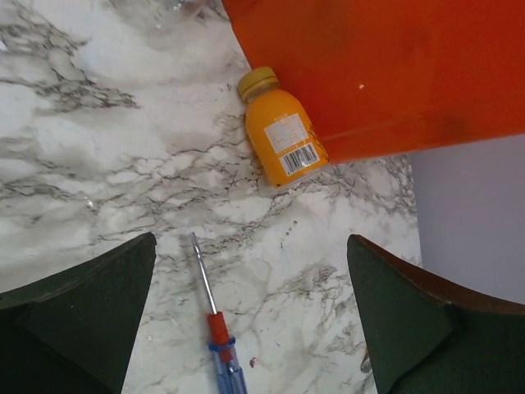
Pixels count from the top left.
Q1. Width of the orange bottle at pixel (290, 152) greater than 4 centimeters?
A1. Yes.

